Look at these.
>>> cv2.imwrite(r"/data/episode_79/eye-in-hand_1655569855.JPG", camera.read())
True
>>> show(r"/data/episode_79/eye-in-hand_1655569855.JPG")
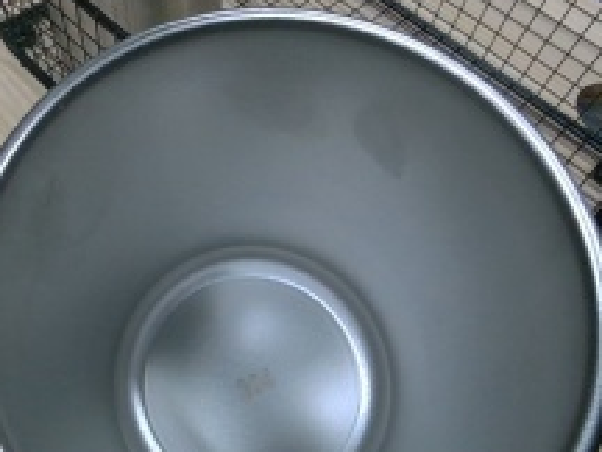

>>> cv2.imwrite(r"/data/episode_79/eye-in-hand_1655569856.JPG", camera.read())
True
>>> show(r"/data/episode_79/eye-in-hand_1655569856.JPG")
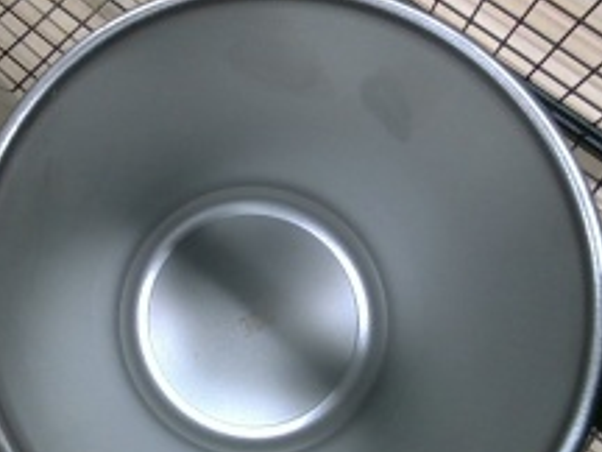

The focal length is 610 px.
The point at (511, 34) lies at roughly 21.1 centimetres from the camera.
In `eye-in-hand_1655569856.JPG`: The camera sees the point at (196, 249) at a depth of 11.3 centimetres.
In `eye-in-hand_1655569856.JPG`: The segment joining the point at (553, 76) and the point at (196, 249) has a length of 15.5 centimetres.
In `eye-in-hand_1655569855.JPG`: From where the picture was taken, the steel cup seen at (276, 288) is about 11.9 centimetres away.
